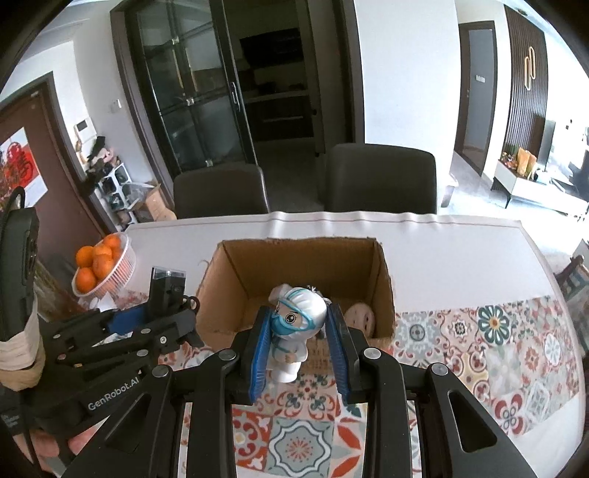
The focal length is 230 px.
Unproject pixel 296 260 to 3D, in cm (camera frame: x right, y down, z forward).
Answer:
(-0.2, 1.1, 33.7)

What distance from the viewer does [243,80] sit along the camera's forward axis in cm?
244.4

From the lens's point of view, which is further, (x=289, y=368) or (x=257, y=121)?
(x=257, y=121)

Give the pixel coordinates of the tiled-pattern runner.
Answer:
[497,348]

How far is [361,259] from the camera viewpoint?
0.32 metres

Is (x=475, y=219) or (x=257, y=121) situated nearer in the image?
(x=475, y=219)

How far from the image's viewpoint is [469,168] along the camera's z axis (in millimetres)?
2211

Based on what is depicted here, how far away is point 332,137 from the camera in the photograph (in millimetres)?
1389

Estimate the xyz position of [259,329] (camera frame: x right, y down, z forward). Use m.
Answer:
(-0.017, 0.034, 0.097)

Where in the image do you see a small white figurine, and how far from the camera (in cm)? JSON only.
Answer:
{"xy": [294, 326], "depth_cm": 10.8}

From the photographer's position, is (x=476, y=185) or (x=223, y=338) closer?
(x=223, y=338)

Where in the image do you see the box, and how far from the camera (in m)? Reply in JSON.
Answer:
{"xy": [228, 272], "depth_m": 0.352}

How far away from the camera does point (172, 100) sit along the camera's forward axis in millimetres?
1150

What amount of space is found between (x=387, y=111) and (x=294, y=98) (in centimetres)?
211.3

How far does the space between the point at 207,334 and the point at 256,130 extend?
11.078 ft

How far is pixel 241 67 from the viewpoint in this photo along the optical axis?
230.3 centimetres

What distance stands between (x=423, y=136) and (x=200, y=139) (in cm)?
150.5

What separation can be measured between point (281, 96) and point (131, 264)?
2976 millimetres

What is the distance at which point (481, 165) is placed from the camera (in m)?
2.02

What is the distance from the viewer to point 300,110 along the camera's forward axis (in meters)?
2.69
